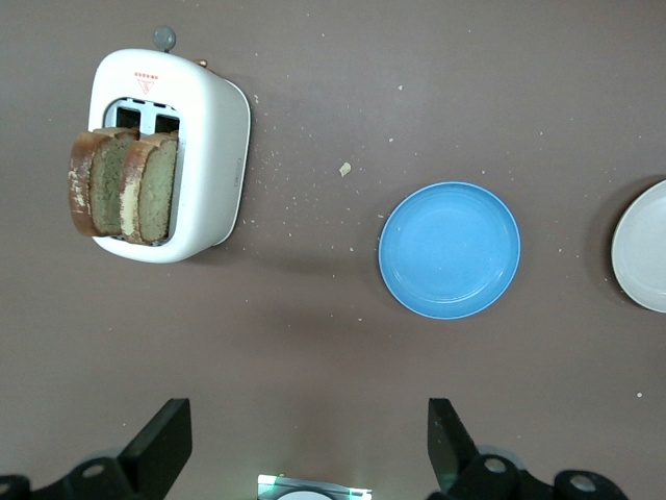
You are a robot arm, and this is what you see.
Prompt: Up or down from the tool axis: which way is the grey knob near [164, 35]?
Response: Up

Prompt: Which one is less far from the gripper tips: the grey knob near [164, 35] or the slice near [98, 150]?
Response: The slice

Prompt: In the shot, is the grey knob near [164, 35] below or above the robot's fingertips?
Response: Above

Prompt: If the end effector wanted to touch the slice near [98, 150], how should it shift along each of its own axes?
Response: 0.205 m to the left, 0.138 m up, 0.210 m forward

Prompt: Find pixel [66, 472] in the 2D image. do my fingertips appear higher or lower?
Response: Higher

